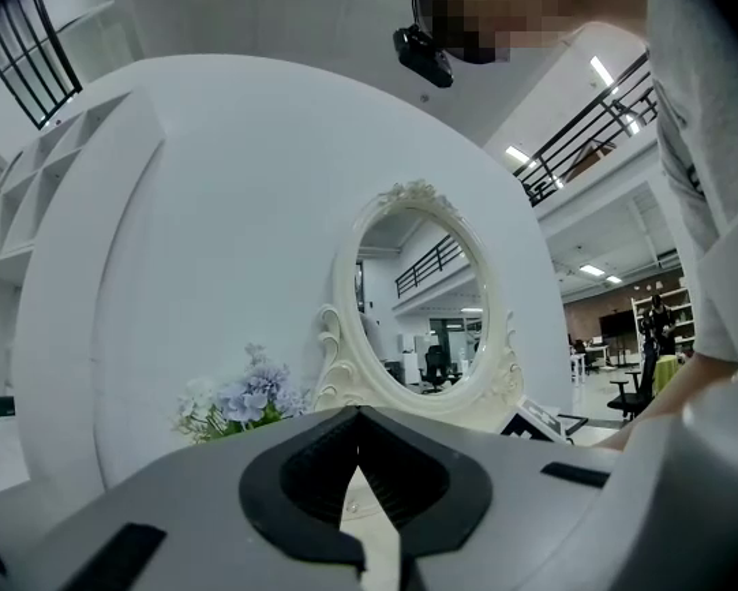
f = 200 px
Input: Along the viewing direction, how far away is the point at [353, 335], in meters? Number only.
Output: 0.457
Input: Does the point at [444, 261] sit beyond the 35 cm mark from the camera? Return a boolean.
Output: true
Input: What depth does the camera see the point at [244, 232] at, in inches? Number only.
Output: 18.9
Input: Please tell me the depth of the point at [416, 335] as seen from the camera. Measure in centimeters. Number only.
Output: 56.3
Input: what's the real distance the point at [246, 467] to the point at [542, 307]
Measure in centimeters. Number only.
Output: 110.3
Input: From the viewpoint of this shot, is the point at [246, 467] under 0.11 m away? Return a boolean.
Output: true
